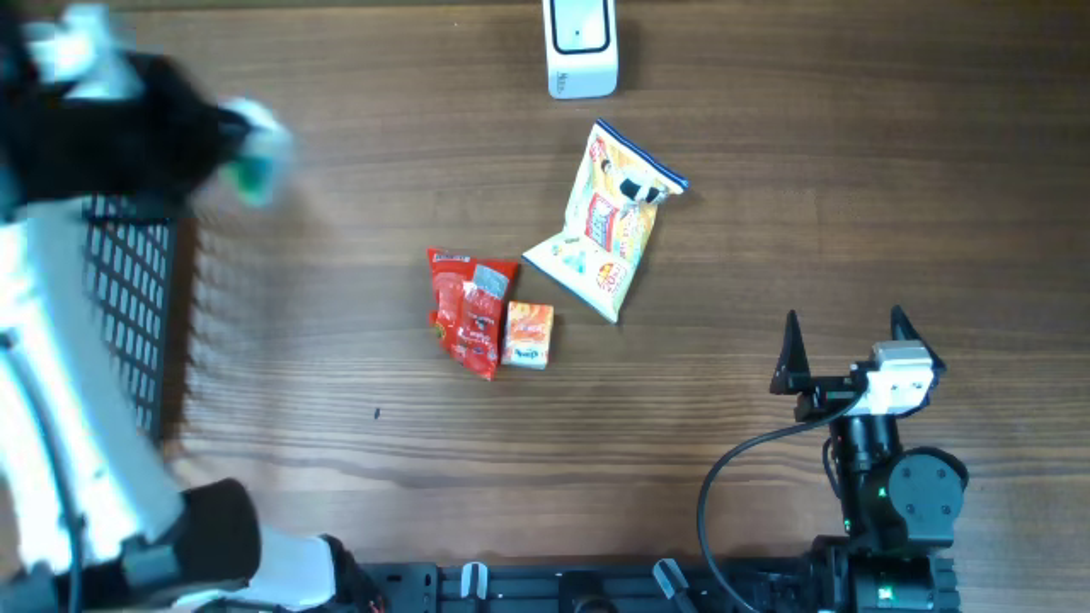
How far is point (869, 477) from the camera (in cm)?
63.0
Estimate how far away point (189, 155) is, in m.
0.50
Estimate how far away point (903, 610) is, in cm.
62.2
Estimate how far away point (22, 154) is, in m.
0.36
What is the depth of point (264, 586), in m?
0.55
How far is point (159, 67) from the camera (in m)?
0.49
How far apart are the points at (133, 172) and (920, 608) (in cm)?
65.9
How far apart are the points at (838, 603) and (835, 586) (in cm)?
1.4
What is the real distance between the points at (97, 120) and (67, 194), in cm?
4.8
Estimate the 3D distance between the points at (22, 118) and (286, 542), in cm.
37.7
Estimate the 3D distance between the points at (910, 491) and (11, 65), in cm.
64.4
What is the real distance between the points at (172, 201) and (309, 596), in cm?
33.4
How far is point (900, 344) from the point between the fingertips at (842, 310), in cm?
6.3
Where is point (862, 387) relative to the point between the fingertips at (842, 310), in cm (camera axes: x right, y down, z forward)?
-0.6, 6.7, -6.2
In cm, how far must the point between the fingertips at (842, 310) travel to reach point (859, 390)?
9.4
